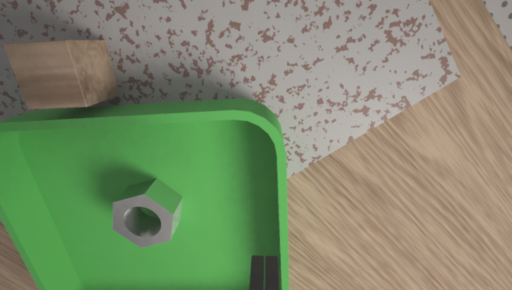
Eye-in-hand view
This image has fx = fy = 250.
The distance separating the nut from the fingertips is 102 millimetres.
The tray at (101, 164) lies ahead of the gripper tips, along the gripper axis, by 58 millimetres.
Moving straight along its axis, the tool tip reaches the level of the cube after 31 millimetres.
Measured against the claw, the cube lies left.
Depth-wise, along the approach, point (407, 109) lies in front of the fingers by 65 millimetres.
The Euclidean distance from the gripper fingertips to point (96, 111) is 126 millimetres.
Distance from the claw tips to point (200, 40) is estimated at 124 millimetres.
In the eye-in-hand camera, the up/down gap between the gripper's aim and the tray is 21 millimetres up.
